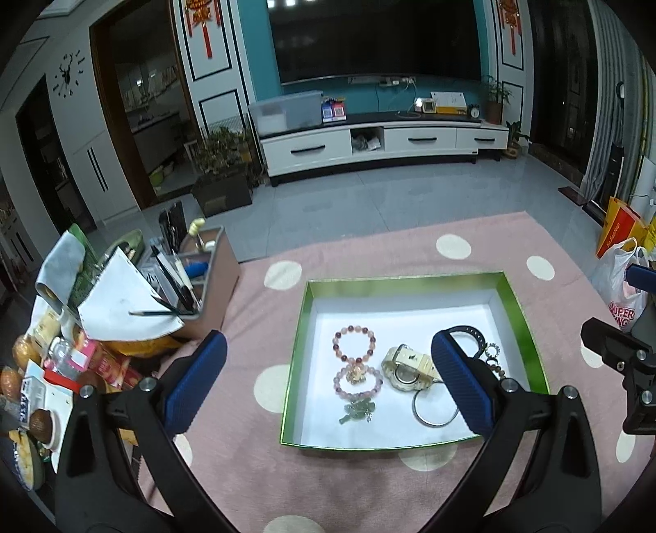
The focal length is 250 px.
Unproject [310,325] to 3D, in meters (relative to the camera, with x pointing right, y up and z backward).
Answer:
(-0.023, -0.087, -0.328)

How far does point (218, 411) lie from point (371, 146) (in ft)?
5.933

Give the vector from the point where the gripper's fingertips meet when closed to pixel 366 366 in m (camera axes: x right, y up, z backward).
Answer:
(0.049, -0.101, -0.167)

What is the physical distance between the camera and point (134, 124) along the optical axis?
2342 millimetres

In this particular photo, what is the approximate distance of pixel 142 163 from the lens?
1.933 meters

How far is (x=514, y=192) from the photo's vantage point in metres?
1.428

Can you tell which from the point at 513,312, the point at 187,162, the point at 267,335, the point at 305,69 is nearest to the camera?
the point at 513,312

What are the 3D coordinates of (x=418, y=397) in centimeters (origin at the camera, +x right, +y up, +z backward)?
(10.9, -16.6, -25.7)

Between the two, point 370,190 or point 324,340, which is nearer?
point 324,340

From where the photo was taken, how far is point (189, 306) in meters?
0.334

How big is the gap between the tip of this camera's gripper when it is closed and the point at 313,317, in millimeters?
223

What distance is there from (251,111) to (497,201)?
170.7 centimetres

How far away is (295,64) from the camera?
4.562ft

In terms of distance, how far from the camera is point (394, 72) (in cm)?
147.1

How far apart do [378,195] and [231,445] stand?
1.494m

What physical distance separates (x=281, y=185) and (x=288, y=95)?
0.668 m

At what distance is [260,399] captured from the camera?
0.923ft

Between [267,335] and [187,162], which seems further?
[187,162]

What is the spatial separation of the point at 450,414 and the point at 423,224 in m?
1.153

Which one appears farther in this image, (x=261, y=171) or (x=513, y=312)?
(x=261, y=171)

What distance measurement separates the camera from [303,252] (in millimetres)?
475

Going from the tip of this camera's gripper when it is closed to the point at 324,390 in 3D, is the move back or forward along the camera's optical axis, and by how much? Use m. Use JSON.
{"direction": "forward", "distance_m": 0.153}

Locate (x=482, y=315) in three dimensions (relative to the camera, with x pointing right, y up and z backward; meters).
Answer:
(0.233, -0.084, -0.324)

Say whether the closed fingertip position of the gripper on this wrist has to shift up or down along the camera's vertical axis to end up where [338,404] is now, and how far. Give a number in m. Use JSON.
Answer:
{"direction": "down", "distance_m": 0.139}

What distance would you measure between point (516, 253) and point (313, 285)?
0.407 metres

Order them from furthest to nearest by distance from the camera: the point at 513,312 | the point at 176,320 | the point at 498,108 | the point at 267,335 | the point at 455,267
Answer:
the point at 498,108 > the point at 455,267 > the point at 267,335 > the point at 176,320 > the point at 513,312

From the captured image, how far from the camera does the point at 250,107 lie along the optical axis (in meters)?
1.367
